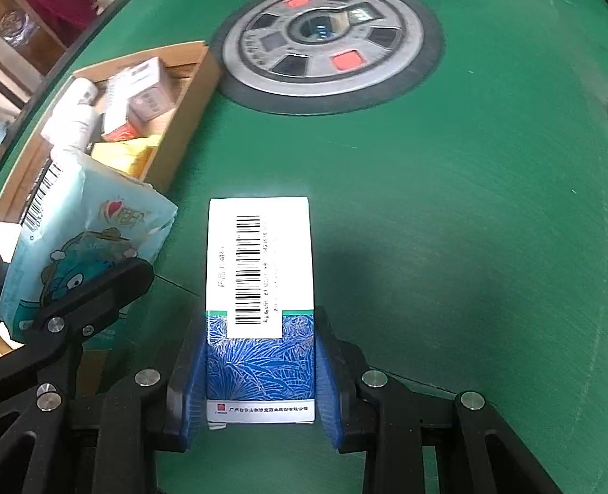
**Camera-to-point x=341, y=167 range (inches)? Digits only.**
8.0

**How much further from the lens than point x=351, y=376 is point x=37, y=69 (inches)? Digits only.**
23.8

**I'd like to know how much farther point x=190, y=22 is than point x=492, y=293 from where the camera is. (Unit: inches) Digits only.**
5.7

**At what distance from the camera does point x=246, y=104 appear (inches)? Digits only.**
9.3

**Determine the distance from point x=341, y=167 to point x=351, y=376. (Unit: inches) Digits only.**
5.8

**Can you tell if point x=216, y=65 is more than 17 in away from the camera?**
no

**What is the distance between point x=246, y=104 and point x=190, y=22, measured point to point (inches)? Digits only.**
7.3

